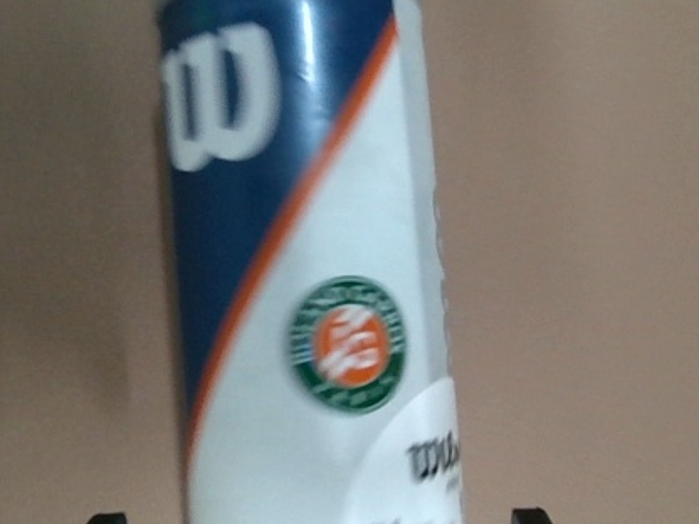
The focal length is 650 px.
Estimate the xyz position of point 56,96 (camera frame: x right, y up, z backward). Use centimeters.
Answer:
(-9.4, 5.3, -21.3)

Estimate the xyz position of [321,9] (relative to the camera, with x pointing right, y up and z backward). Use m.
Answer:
(-0.006, 0.057, -0.149)

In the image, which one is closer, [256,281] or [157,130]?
[256,281]

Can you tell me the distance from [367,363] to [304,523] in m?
0.037

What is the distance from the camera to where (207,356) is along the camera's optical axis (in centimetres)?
14.9

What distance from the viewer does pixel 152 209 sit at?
0.703 feet

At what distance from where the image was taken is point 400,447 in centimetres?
14.5

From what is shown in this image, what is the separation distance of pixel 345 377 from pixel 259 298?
0.026 metres

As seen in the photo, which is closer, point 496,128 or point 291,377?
point 291,377

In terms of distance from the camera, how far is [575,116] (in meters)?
0.243

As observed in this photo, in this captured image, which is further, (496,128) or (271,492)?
(496,128)

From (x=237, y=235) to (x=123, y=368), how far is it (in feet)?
0.283

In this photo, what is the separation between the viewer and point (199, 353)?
0.498ft

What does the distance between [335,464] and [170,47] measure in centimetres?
10.6

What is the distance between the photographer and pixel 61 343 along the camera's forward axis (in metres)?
0.205

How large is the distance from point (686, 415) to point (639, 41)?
145 mm

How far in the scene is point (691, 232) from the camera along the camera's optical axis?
0.246 m

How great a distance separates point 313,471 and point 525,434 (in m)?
0.113

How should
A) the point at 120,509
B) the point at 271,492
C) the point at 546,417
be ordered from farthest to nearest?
the point at 546,417
the point at 120,509
the point at 271,492

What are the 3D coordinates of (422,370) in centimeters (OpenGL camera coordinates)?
(1.7, -2.5, -15.0)

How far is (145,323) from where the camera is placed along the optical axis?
21.0 cm

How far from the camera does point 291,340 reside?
14.2cm

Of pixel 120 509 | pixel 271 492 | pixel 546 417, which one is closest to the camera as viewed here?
pixel 271 492
